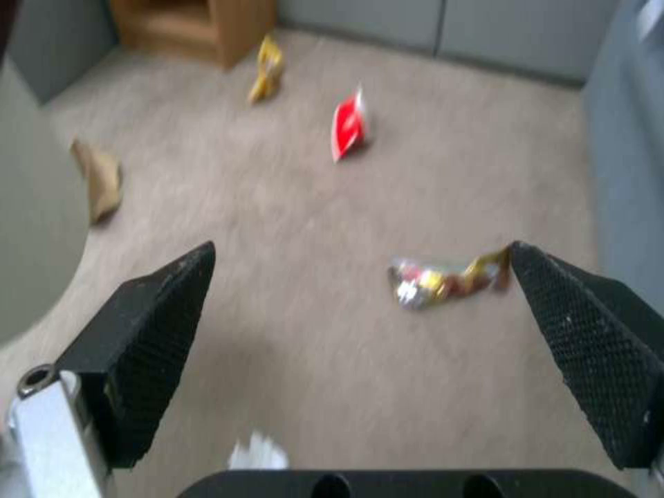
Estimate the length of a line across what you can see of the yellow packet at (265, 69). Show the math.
Physical size ≈ 6.7 cm
Edges: (257, 68), (281, 73)
Size in pixels = √((281 − 257)² + (73 − 68)²) = 25 px
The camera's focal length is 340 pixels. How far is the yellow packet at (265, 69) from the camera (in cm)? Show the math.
Distance = focal length × physical size ÷ size in pixels = 340 × 6.7 ÷ 25 = 91.1 cm
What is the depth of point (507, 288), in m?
0.536
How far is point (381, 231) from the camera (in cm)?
61.4
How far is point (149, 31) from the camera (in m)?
1.029
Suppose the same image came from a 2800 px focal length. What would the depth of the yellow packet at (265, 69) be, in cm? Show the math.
Distance = focal length × physical size ÷ size in pixels = 2800 × 6.7 ÷ 25 = 750.4 cm
